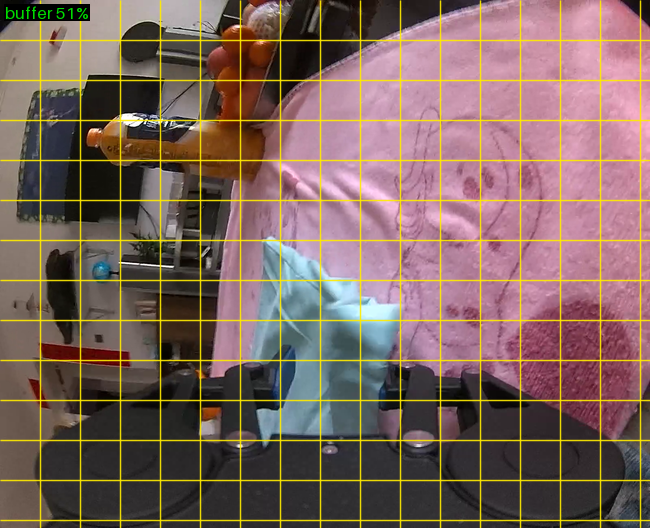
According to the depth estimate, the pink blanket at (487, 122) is 10.4 cm from the camera.
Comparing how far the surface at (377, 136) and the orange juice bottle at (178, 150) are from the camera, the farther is the orange juice bottle at (178, 150).
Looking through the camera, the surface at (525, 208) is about 9.2 cm away.
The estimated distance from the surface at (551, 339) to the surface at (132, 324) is 292.8 cm.
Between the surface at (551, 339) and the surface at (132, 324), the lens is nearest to the surface at (551, 339).
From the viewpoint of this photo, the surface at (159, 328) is 211.1 cm away.
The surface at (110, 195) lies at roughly 180.1 cm from the camera.
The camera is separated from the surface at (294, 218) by 28.5 cm.
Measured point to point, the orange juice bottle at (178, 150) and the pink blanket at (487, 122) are 40.3 cm apart.
